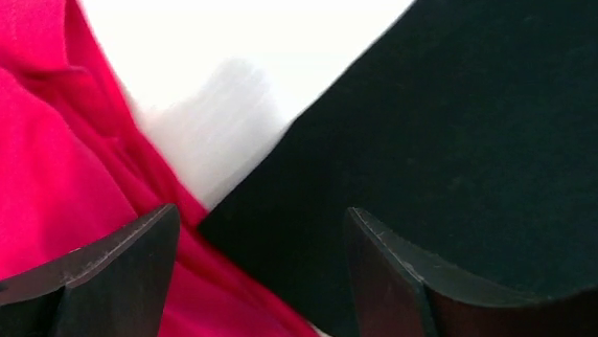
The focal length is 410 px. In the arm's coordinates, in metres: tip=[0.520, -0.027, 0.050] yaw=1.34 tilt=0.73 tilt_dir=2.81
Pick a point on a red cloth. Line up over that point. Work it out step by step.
Red cloth: at (48, 155)
Going straight down, the gripper lands at: (258, 202)
Gap right in the image ≈ -0.068 m
Gap up in the image ≈ 0.023 m
Image right, in the arm's axes = (cos(yaw), sin(yaw)) = (cos(1.34), sin(1.34)) = (0.229, 0.973)
Image up, in the arm's axes = (-sin(yaw), cos(yaw)) = (-0.973, 0.229)
Move = gap right × image right + gap up × image up = -0.068 × (0.229, 0.973) + 0.023 × (-0.973, 0.229) = (-0.038, -0.061) m
Goal = tip + move = (0.520, -0.027) + (-0.038, -0.061) = (0.482, -0.088) m
Distance to move = √((-0.038)² + (-0.061)²) = 0.072 m
Lined up to begin with (within 0.02 m)? 0.072 ≥ 0.02, so no
